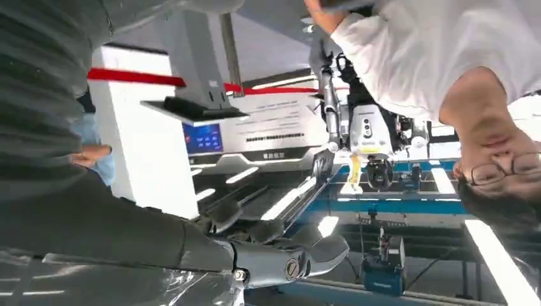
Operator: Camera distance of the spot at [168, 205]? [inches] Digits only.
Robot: 137.7
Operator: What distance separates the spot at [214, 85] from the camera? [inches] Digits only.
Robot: 53.1
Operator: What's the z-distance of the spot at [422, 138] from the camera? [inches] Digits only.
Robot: 71.8
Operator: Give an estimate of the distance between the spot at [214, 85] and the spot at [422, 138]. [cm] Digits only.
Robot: 138.8
